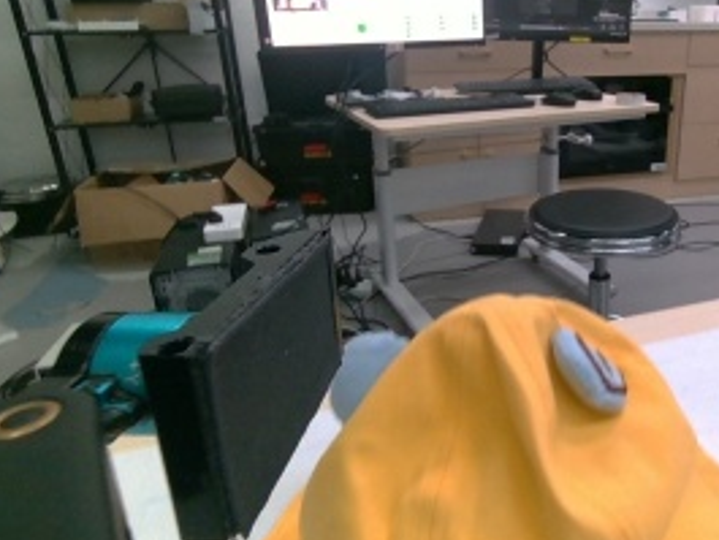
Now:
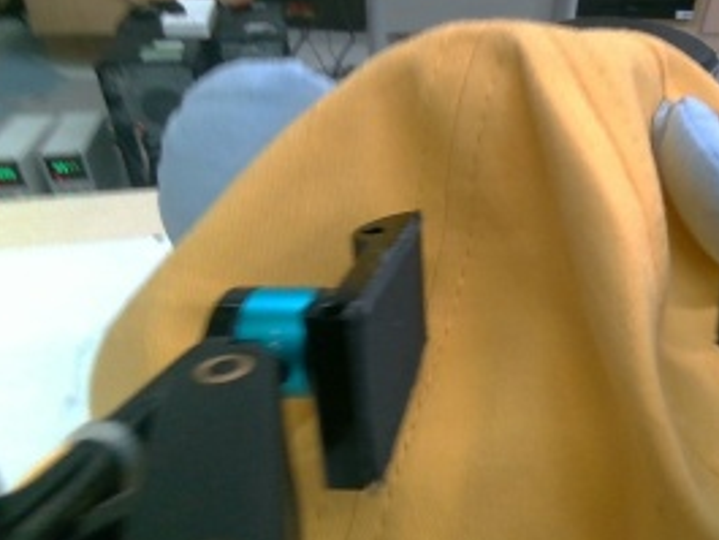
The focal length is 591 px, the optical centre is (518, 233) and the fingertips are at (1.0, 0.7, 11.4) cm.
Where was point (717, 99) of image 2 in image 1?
[585, 321]
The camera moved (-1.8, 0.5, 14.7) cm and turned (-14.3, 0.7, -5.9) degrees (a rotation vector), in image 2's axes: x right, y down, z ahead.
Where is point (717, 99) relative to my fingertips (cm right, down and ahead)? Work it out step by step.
Match in image 1: (585, 321)
Lens distortion: small
With the camera's turn undone = (585, 321) rotated by (14.3, -0.7, 5.9) degrees = (575, 179)
Parallax in x = 575 − 717 = -142 px
Pixels from centre = 575 − 518 = 57 px
Depth = (focal length × move right − pixels from centre × move ahead) / parallax = (591 × (-1.8) − 57 × 14.7) / (-142) = (-1063.8 − 837.9) / (-142) = -1901.7 / (-142) = 13.4 cm
Right of the camera = (x − centre x) × depth / focal length = (717 − 518) × 13.4 / 591 = 4.5 cm
Down from the camera = (y − centre y) × depth / focal length = (99 − 233) × 13.4 / 591 = -3.0 cm
From the fingertips = (right, down, depth) − fingertips = (4.5, -3.0, 13.4) − (1.0, 0.7, 11.4) = (3.5, -3.7, 2.0) cm
Between the fingers? no
